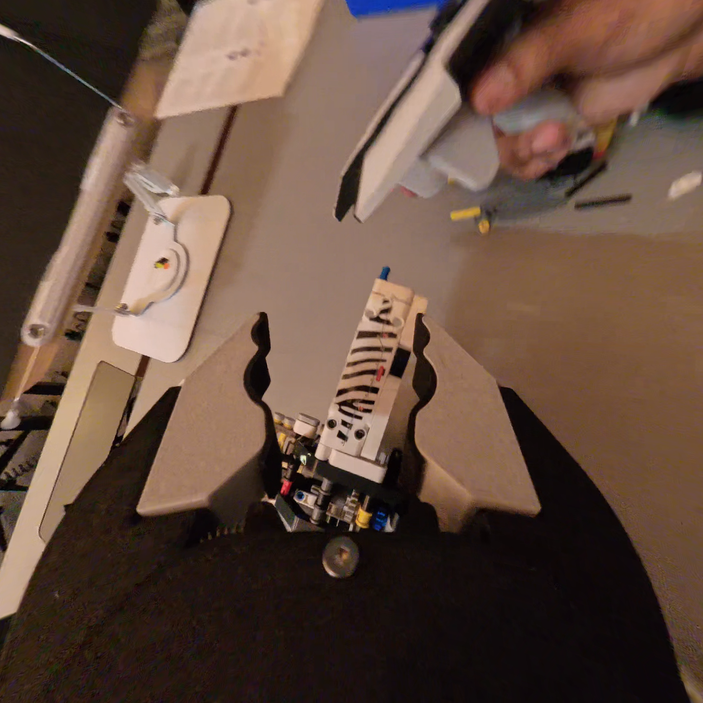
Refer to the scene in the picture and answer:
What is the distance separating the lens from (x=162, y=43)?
1993 millimetres

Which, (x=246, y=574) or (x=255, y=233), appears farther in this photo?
(x=255, y=233)

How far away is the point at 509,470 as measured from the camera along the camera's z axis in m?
0.069

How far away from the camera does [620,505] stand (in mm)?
189

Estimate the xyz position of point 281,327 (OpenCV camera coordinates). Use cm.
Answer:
(-7.4, -2.6, 31.9)

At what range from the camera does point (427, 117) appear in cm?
12.9

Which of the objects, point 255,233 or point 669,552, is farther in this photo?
point 255,233

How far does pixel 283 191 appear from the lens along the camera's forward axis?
35.3 cm

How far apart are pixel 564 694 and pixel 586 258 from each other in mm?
251

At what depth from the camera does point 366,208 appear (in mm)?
148

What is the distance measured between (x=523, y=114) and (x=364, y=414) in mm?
180

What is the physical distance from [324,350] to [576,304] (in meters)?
0.200

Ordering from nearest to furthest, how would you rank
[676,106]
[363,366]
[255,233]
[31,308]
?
1. [363,366]
2. [676,106]
3. [31,308]
4. [255,233]

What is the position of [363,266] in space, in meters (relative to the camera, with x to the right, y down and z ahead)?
(0.011, -0.082, 0.292)

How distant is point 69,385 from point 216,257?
325 mm

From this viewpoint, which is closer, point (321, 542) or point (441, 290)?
point (321, 542)

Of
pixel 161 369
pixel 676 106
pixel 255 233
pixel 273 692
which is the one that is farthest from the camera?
pixel 161 369

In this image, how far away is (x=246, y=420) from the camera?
3.13 inches

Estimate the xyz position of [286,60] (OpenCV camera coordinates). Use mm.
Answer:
(-86, -381, 395)

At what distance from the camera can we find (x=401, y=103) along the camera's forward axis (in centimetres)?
13.8

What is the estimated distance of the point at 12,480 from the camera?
159.3cm

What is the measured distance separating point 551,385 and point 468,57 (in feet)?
0.625

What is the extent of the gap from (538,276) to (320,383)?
0.643ft
